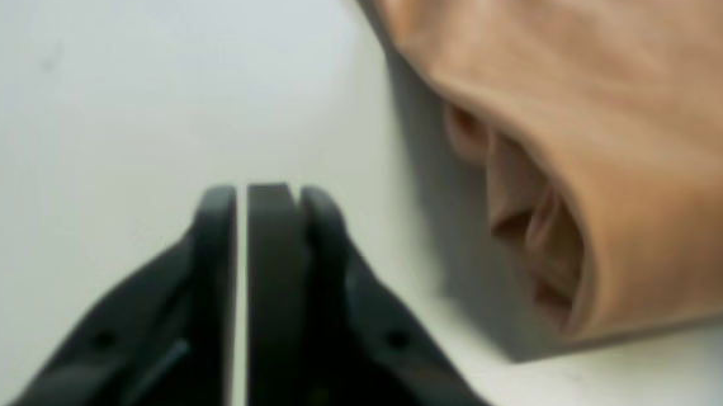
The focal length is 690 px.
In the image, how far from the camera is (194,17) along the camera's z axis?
10.77 inches

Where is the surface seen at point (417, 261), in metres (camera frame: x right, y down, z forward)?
(0.018, 0.021, 0.238)

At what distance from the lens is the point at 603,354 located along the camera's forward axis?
0.234m

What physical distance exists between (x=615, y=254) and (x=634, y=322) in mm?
26

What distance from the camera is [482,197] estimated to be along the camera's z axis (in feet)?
0.831

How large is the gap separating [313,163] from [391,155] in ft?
0.092

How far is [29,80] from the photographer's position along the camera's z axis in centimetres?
25.2

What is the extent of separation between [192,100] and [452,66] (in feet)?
0.314

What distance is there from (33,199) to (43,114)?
0.116 ft

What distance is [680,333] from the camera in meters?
0.241

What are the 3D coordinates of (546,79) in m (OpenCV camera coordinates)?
(0.065, -0.043, 0.266)

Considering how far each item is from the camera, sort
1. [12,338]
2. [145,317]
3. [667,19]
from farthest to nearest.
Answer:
[667,19] → [12,338] → [145,317]

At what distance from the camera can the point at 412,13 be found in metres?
0.280

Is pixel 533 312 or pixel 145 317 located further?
pixel 533 312

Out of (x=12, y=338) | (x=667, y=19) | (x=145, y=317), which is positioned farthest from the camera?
(x=667, y=19)

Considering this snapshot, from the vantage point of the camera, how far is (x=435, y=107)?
0.876ft

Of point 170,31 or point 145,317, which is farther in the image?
point 170,31

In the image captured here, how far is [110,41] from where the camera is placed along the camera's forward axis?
0.264 meters

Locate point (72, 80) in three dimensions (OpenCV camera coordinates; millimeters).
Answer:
(-110, -47, 255)

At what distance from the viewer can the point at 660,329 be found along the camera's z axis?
240 mm

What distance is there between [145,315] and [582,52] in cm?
22.9
